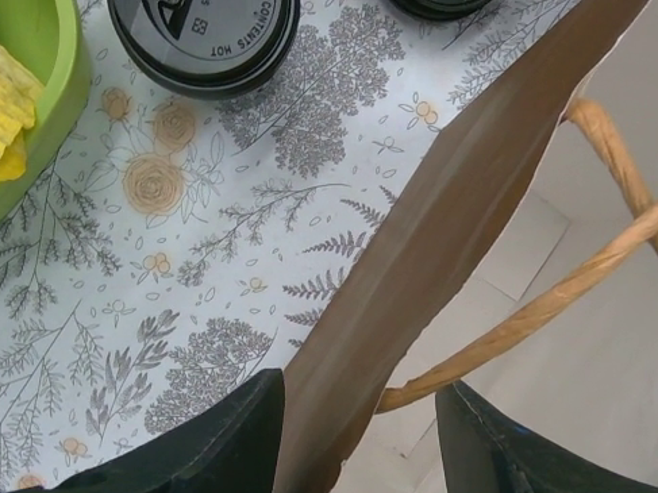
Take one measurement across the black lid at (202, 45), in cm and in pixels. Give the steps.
Real size ≈ 7.7 cm
Edge pixels: (123, 45), (291, 45)
Apparent size = 291 - 123 = 168 px
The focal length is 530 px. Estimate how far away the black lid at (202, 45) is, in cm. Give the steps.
Depth = focal length × real size / apparent size = 530 × 7.7 / 168 = 24.3 cm
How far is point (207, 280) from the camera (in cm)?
36.2
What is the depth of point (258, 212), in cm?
35.8
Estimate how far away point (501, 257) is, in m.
0.38
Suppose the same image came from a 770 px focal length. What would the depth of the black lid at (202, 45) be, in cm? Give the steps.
Depth = focal length × real size / apparent size = 770 × 7.7 / 168 = 35.3 cm
